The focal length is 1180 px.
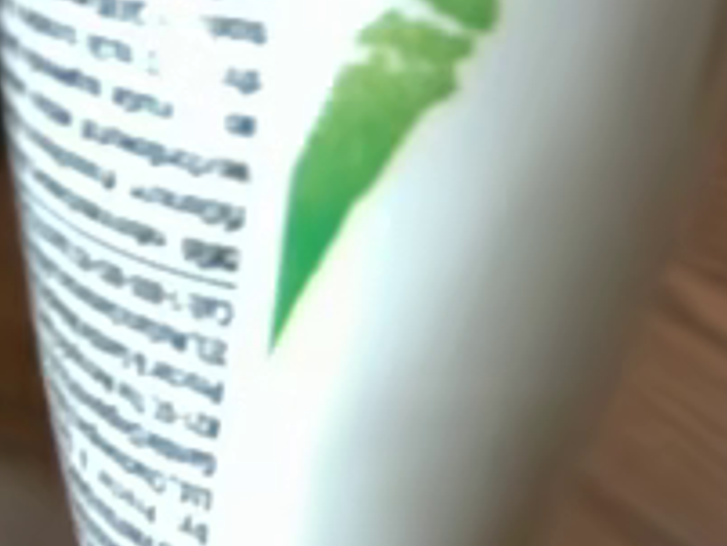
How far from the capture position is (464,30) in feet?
0.167

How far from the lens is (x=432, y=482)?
0.060 metres

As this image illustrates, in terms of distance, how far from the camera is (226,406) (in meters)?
0.061

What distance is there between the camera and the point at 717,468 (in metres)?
0.365

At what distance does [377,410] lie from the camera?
0.059 metres

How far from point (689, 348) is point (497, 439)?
33.8 centimetres

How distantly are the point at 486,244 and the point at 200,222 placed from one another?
0.014 meters

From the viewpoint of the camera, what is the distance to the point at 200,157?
5.7 cm

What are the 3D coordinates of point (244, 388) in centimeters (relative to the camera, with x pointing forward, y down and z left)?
(6.0, 0.6, 0.6)

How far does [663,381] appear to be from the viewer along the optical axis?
0.385 m

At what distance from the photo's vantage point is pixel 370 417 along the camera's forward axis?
0.059 m

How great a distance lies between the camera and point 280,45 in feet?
0.174

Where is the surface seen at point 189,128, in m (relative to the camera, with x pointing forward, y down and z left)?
(0.057, -0.007, 0.009)

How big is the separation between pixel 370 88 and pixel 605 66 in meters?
0.010

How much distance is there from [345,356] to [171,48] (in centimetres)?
1.7

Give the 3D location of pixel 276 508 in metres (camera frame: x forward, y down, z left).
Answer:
(0.062, 0.013, 0.005)
